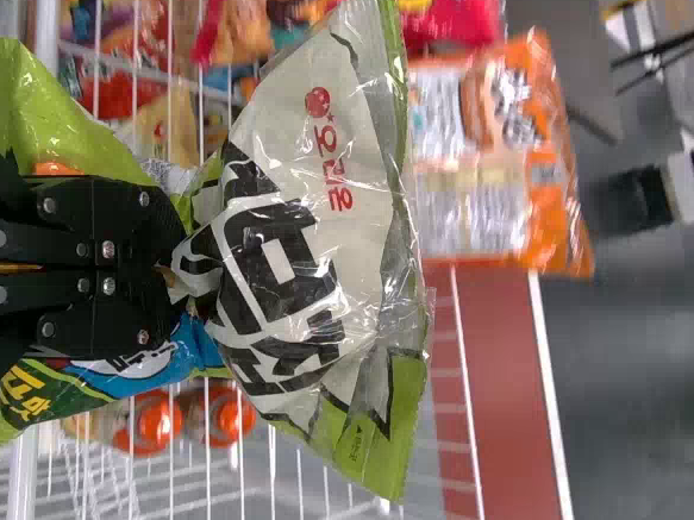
Q: Need depth of the bag @ (342, 161) from the camera. I need it in cm.
A: 14.8 centimetres
Q: Distance of the point at (236, 74) relative to the bag @ (342, 161) in cm?
A: 35.8 centimetres
Q: How far apart are the point at (294, 358) and the point at (394, 255) in real space, point to point in cm?
A: 4.5 centimetres
Q: Now find how far the point at (347, 45) is from the point at (187, 394). I need it in cm.
A: 41.1 centimetres
Q: For this image, determine the depth of the point at (187, 394). I need it in cm.
A: 46.5 centimetres
Q: is the point at (294, 358) closer than 9 centimetres to the camera
True or false?
A: false
